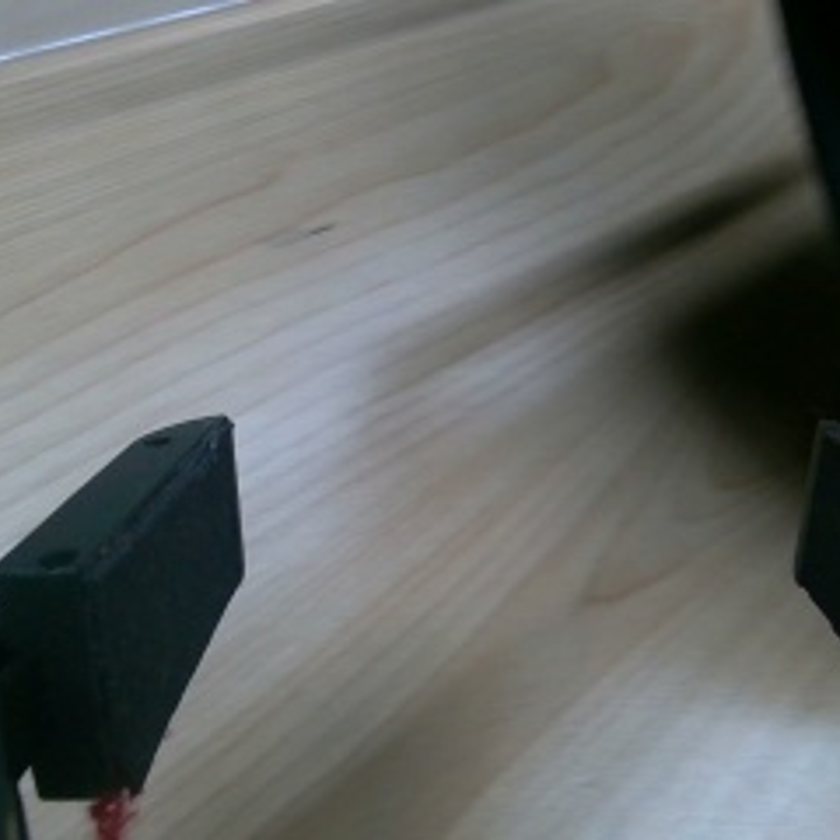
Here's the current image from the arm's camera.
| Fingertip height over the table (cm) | 5 |
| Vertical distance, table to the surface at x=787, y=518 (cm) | 0 |
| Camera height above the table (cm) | 14 |
